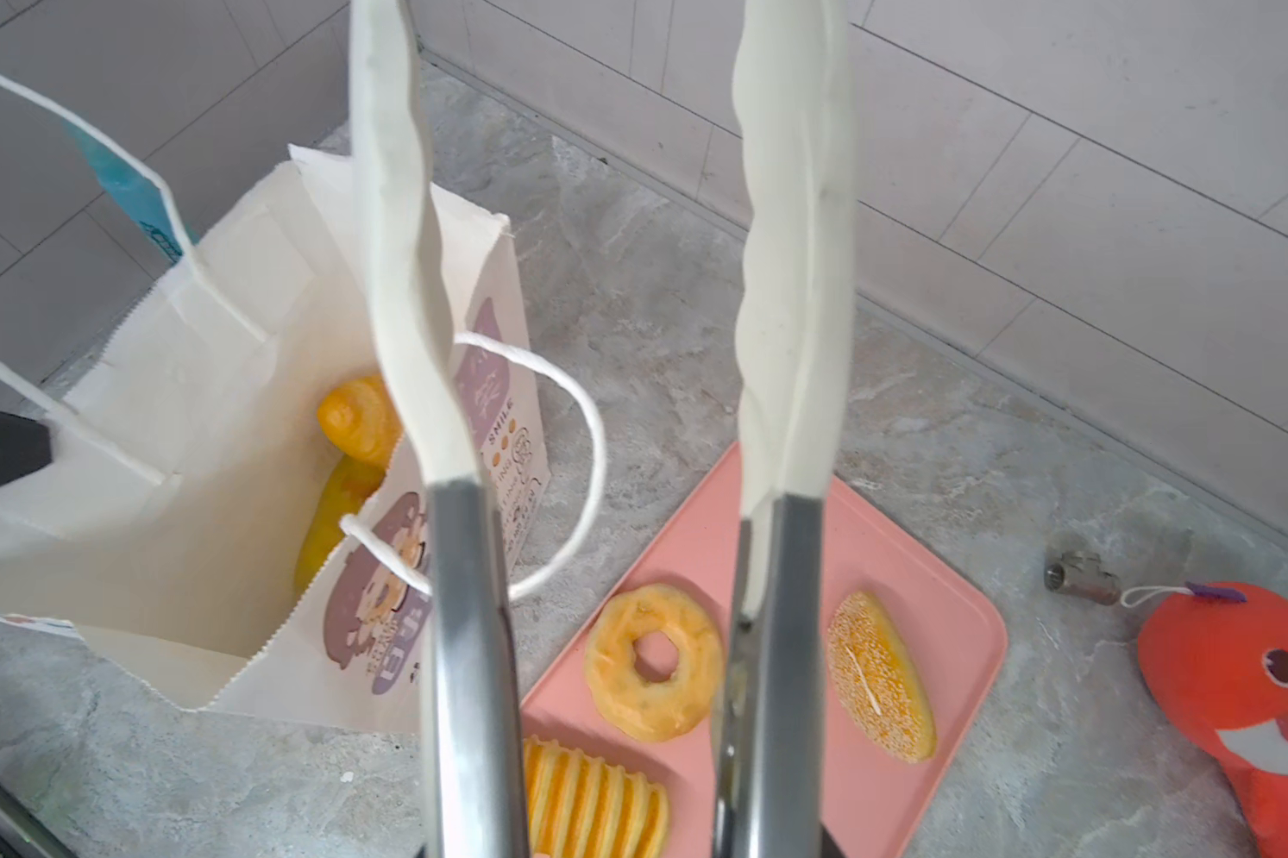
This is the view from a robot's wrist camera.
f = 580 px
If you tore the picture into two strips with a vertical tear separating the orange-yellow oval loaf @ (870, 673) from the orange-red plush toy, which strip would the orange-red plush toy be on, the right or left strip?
right
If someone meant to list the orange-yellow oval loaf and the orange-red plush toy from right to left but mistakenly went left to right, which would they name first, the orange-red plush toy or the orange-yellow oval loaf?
the orange-yellow oval loaf
